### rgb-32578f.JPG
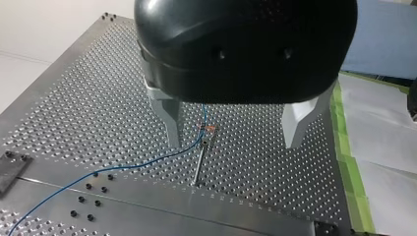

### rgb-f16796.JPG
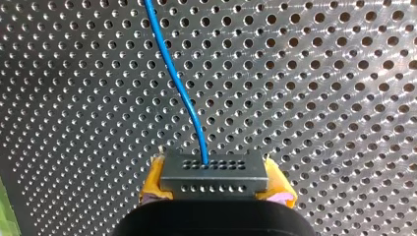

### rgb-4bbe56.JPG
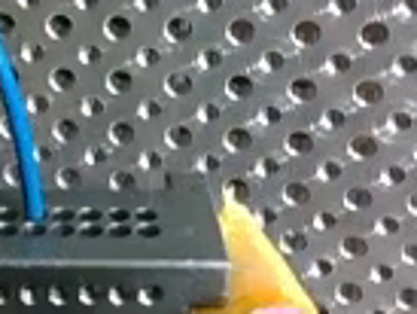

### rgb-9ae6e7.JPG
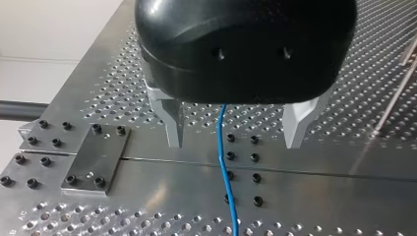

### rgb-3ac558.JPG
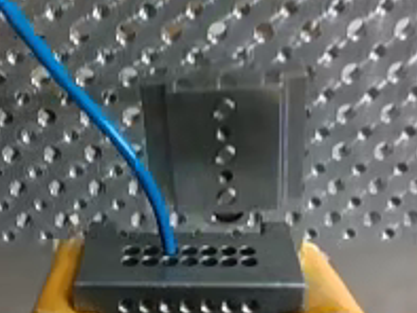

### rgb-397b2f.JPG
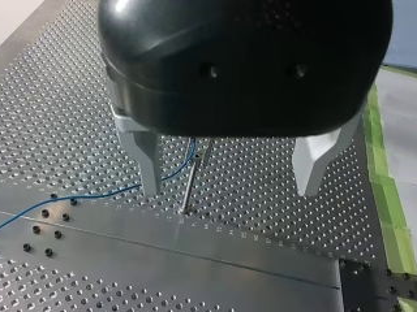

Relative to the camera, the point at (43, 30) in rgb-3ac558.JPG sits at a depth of 27.8 cm.
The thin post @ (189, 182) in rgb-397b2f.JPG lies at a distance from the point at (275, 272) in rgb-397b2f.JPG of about 18.3 cm.
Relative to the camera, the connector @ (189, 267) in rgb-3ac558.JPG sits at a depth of 11.5 cm.
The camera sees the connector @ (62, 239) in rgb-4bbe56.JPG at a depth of 11.3 cm.
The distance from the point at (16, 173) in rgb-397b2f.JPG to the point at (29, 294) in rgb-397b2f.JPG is 20.7 cm.
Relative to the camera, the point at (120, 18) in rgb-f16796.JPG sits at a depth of 29.3 cm.
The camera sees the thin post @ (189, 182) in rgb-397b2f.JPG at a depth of 57.7 cm.
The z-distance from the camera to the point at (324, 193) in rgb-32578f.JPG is 66.4 cm.
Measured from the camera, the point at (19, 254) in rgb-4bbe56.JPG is 11.0 cm away.
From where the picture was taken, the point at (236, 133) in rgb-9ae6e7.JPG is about 39.3 cm away.
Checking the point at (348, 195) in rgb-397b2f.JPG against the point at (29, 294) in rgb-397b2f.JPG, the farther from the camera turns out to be the point at (348, 195) in rgb-397b2f.JPG.
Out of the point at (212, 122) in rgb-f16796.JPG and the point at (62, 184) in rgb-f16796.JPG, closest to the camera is the point at (212, 122) in rgb-f16796.JPG.
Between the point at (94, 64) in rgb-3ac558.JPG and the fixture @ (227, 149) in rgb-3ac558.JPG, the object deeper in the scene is the point at (94, 64) in rgb-3ac558.JPG.
